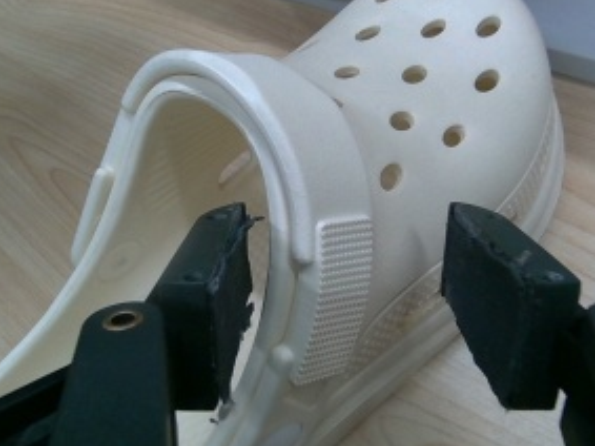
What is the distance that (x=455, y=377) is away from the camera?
0.510ft

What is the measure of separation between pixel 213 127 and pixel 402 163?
0.202ft

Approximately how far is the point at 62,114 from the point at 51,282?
116 millimetres

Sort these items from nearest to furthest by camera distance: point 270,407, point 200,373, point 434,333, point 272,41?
point 200,373 → point 270,407 → point 434,333 → point 272,41

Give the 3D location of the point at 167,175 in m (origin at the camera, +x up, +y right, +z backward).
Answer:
(0.016, -0.042, -0.151)

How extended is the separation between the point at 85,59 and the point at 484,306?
309mm

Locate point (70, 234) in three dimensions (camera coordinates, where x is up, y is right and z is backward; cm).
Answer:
(-0.6, -11.4, -23.3)

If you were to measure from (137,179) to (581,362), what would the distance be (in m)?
0.124

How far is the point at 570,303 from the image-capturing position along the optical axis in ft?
0.223

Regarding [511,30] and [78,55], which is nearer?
[511,30]

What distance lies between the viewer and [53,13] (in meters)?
0.346

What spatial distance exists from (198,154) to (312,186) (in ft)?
0.258

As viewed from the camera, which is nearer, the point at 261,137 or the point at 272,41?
the point at 261,137

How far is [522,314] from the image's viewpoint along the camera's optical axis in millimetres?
70

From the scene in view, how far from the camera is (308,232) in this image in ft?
0.270

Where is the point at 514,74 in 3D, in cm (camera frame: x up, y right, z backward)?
(4.6, 6.7, -13.7)

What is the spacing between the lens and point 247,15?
0.283m

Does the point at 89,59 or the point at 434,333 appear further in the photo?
the point at 89,59

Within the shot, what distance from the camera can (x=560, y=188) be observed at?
17.2cm

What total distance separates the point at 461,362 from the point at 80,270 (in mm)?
136

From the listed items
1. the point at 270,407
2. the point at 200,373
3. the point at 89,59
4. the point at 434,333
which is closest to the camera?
the point at 200,373

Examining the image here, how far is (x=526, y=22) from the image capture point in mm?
151

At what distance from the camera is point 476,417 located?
0.487ft
